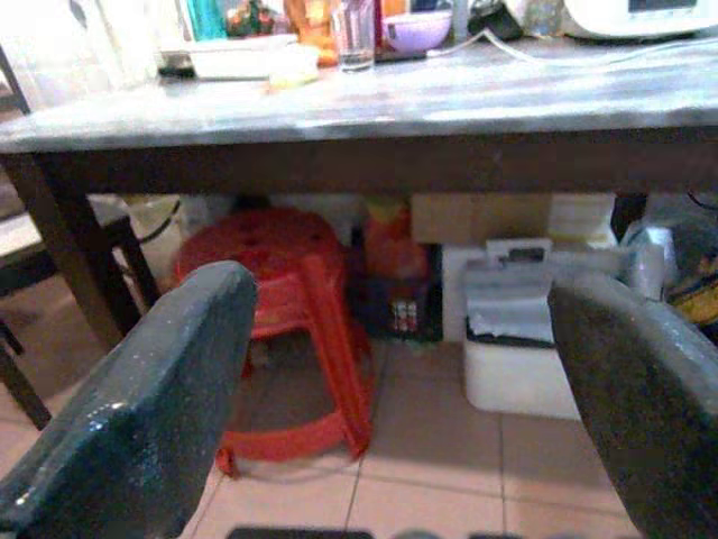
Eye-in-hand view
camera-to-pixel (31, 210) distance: 69 cm.
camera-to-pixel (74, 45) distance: 122 cm.
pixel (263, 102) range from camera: 61 cm.
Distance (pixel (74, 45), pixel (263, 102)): 97 cm.
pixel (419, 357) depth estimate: 116 cm.
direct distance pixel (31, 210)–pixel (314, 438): 60 cm.
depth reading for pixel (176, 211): 120 cm.
